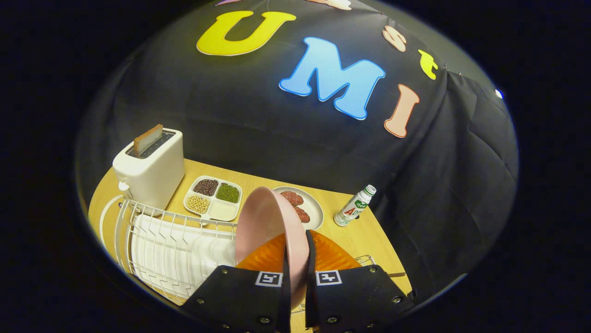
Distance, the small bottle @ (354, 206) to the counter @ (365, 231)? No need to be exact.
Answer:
Roughly 19 centimetres in a straight line.
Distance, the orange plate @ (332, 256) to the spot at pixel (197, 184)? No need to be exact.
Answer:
Roughly 47 centimetres in a straight line.
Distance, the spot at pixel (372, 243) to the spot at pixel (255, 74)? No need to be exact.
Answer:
Roughly 81 centimetres in a straight line.
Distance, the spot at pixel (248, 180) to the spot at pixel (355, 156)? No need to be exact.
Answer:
Roughly 47 centimetres in a straight line.
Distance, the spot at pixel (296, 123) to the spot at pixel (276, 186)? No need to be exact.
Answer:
Roughly 29 centimetres in a straight line.
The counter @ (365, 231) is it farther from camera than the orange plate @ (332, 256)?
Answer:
Yes
